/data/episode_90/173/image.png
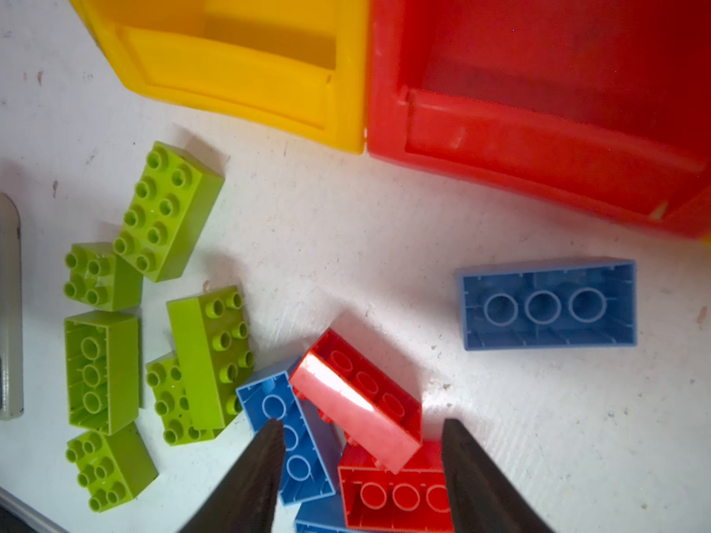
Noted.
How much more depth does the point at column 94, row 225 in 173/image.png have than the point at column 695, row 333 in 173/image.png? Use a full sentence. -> The extra depth of the point at column 94, row 225 in 173/image.png over the point at column 695, row 333 in 173/image.png is 6.5cm.
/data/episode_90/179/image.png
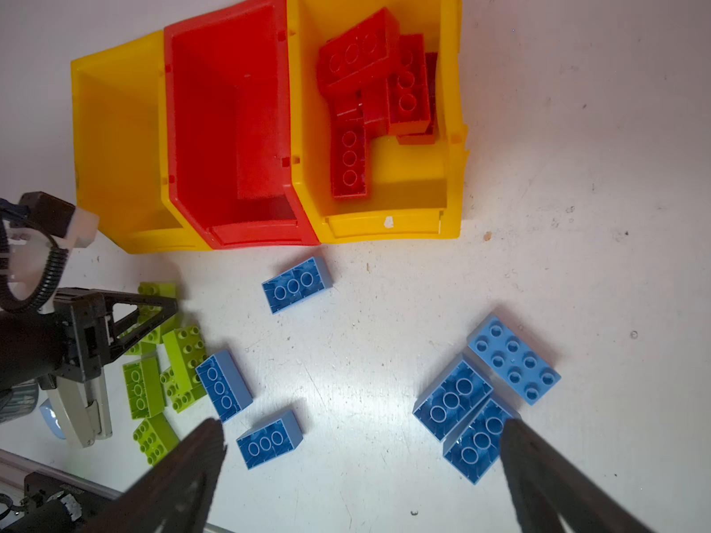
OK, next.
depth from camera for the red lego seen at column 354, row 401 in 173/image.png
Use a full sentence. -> From the lens, the red lego seen at column 354, row 401 in 173/image.png is about 13.7cm away.
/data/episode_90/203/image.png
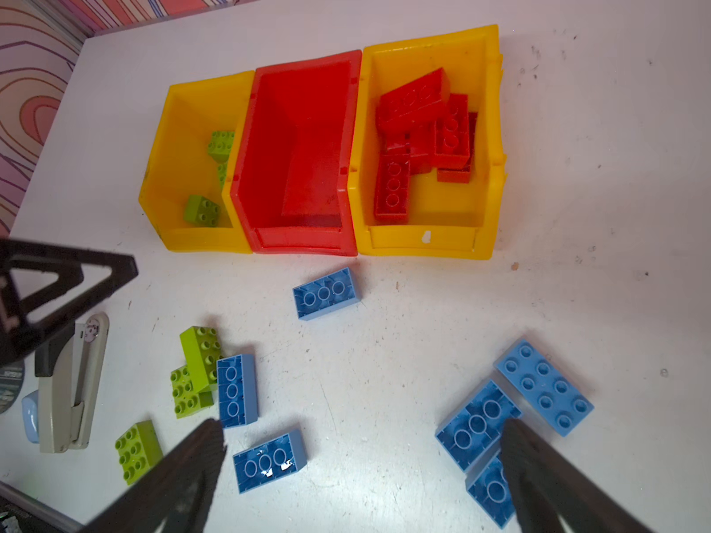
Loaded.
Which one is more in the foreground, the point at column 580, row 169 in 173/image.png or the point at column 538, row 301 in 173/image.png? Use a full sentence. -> Between the point at column 580, row 169 in 173/image.png and the point at column 538, row 301 in 173/image.png, the lens is nearest to the point at column 580, row 169 in 173/image.png.
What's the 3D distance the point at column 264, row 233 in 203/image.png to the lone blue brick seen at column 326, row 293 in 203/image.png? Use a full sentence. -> The 3D distance between the point at column 264, row 233 in 203/image.png and the lone blue brick seen at column 326, row 293 in 203/image.png comes to 8.7cm.
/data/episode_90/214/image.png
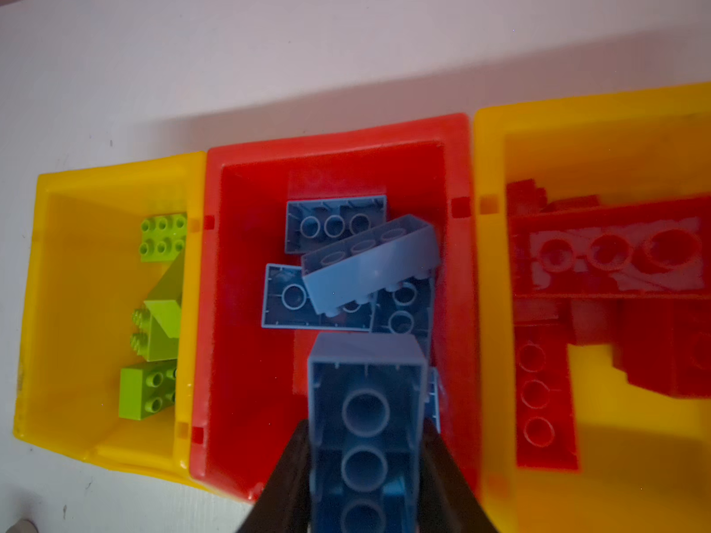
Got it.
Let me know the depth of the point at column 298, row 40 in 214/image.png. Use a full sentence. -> The estimated depth of the point at column 298, row 40 in 214/image.png from the camera is 22.9cm.
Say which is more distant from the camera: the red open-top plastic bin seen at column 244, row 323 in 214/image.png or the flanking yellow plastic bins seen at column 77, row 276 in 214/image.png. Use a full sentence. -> Out of the red open-top plastic bin seen at column 244, row 323 in 214/image.png and the flanking yellow plastic bins seen at column 77, row 276 in 214/image.png, the one further from the camera is the flanking yellow plastic bins.
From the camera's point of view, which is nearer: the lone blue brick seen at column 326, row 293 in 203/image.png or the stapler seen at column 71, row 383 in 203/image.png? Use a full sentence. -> The nearer to the camera, of the lone blue brick seen at column 326, row 293 in 203/image.png and the stapler seen at column 71, row 383 in 203/image.png, is the lone blue brick.
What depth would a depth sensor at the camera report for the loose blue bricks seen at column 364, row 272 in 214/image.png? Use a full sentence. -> Relative to the camera, the loose blue bricks seen at column 364, row 272 in 214/image.png sits at a depth of 13.8cm.
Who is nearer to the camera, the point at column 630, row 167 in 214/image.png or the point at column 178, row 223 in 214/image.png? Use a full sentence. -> In the depth comparison of the point at column 630, row 167 in 214/image.png and the point at column 178, row 223 in 214/image.png, the closer one is the point at column 630, row 167 in 214/image.png.
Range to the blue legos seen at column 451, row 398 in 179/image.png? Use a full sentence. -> The blue legos seen at column 451, row 398 in 179/image.png sits 25.6cm from the camera.
